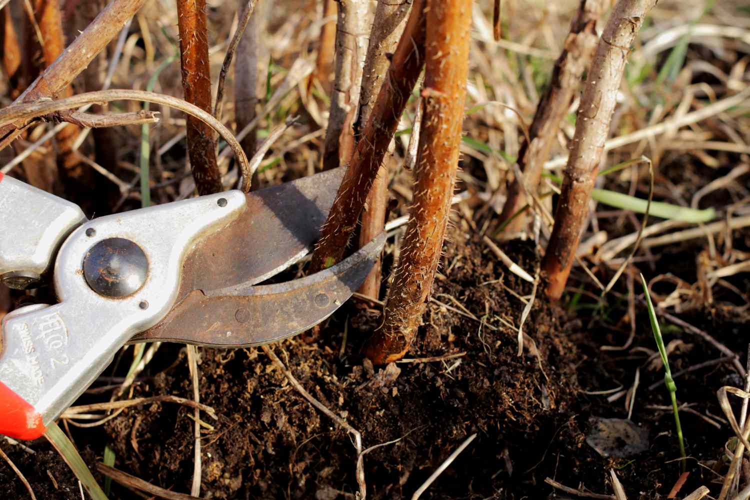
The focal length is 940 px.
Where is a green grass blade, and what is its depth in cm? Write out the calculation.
Position in the image: (666, 370)
Endpoints: (642, 274), (684, 471)
Size in pixels = sqrt((684 - 642)^2 + (471 - 274)^2) = 201 px
True size ≈ 5.0 cm
Distance from the camera = focal length * true size / size in pixels = 940 * 5.0 / 201 = 23.4 cm
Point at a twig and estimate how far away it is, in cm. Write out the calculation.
Position in the image: (136, 403)
Endpoints: (63, 412), (210, 406)
Size in pixels = sqrt((210 - 63)^2 + (412 - 406)^2) = 147 px
True size ≈ 3.8 cm
Distance from the camera = focal length * true size / size in pixels = 940 * 3.8 / 147 = 24.3 cm
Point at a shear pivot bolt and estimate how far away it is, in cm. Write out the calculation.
Position in the image: (115, 267)
Endpoints: (83, 266), (148, 268)
Size in pixels = sqrt((148 - 83)^2 + (268 - 266)^2) = 65 px
True size ≈ 1.5 cm
Distance from the camera = focal length * true size / size in pixels = 940 * 1.5 / 65 = 21.7 cm
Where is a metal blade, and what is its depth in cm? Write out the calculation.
Position in the image: (265, 307)
Endpoints: (130, 341), (375, 260)
Size in pixels = sqrt((375 - 130)^2 + (341 - 260)^2) = 258 px
True size ≈ 6.0 cm
Distance from the camera = focal length * true size / size in pixels = 940 * 6.0 / 258 = 21.9 cm
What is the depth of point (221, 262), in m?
0.22
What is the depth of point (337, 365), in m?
0.24
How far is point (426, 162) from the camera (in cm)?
19.9
